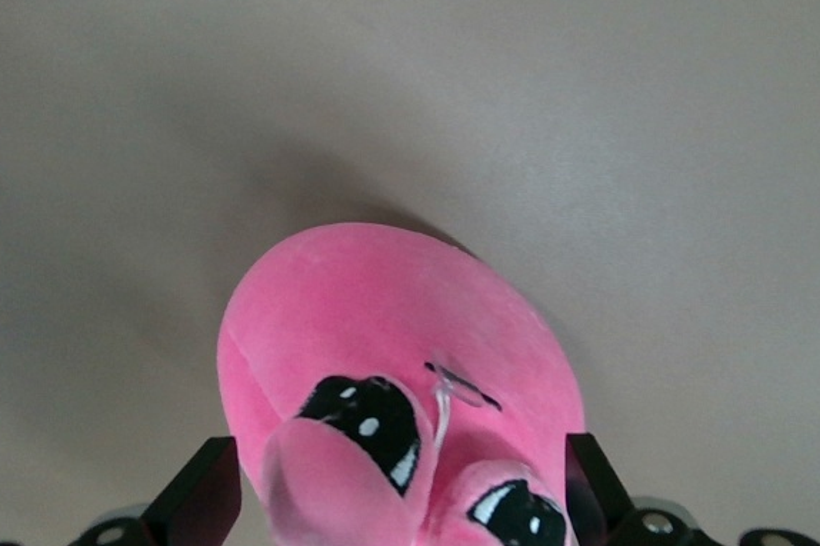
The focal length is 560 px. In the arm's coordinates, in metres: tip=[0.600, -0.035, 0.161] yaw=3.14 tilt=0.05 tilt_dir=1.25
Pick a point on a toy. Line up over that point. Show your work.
Toy: pixel (402, 402)
Going straight down, the gripper lands at: (402, 445)
Offset right in the image: about -0.001 m
Offset up in the image: about 0.010 m
Image right, in the arm's axes = (cos(yaw), sin(yaw)) = (cos(3.14), sin(3.14)) = (-1.000, 0.002)
Image up, in the arm's axes = (-sin(yaw), cos(yaw)) = (-0.002, -1.000)
Move = offset right * image right + offset up * image up = -0.001 * (-1.000, 0.002) + 0.010 * (-0.002, -1.000) = (0.001, -0.010) m
Target = tip + move = (0.600, -0.035) + (0.001, -0.010) = (0.601, -0.045) m
Length of the move = sqrt(0.001^2 + (-0.010)^2) = 0.010 m
Already lined up (within 0.02 m)? 0.010 < 0.02, so yes
